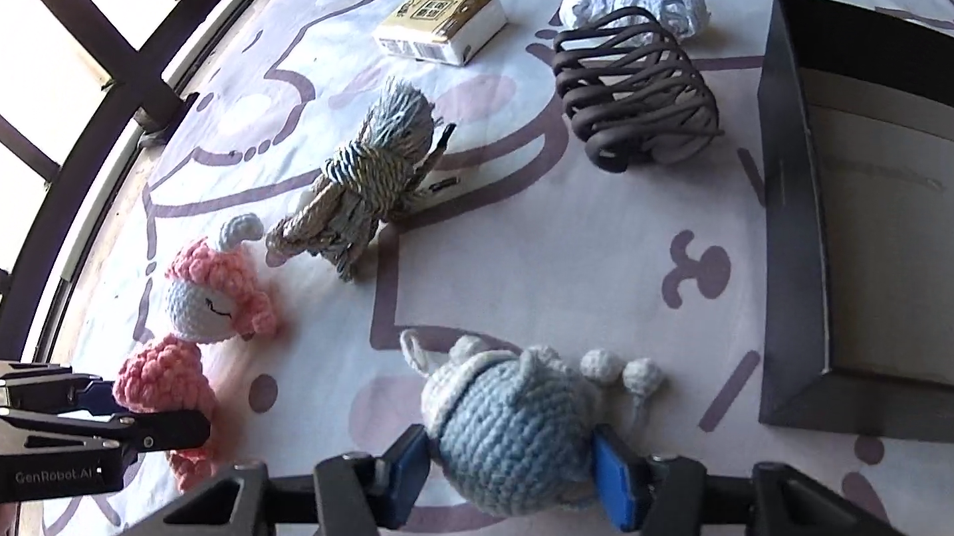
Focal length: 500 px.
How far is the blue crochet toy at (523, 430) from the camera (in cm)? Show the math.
True size: about 4.4 cm
Endpoints: (514, 515), (532, 347)
Size in the image = sqrt((532 - 514)^2 + (515 - 347)^2) = 169 px
Distance = focal length * true size / size in the image = 500 * 4.4 / 169 = 13.0 cm
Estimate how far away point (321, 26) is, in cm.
36.1
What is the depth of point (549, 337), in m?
0.199
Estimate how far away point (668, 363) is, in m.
0.183
